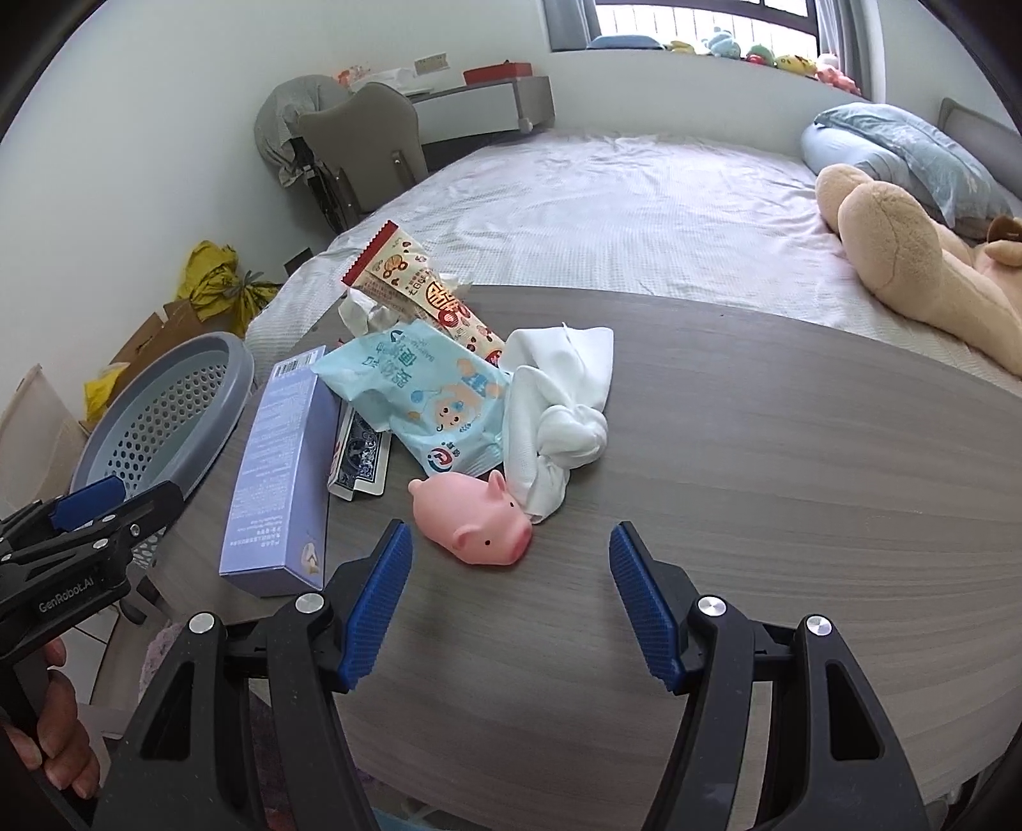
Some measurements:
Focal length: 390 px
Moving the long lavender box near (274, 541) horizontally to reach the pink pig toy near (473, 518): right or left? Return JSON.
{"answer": "right"}
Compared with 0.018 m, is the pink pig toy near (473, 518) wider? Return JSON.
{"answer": true}
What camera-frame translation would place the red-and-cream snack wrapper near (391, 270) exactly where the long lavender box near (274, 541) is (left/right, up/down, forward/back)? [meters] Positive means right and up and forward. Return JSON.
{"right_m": -0.033, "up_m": -0.135, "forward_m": -0.060}
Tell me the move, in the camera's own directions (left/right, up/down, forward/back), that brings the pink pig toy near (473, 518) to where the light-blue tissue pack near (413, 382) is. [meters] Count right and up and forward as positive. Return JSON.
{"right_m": -0.031, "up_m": 0.054, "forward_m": 0.037}
